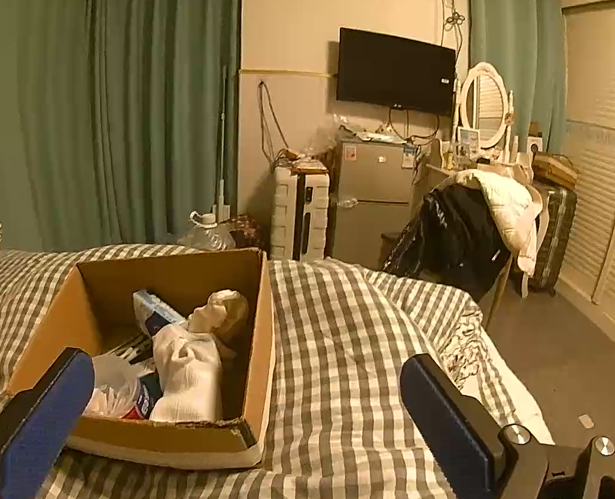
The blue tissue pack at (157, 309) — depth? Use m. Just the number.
0.354
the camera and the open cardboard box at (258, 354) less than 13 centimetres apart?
no
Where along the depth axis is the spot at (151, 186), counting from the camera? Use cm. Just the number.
212.3
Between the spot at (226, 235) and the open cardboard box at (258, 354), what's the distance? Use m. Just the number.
1.498
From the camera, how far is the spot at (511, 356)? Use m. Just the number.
1.553
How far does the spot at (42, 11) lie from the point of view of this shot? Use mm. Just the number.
1155
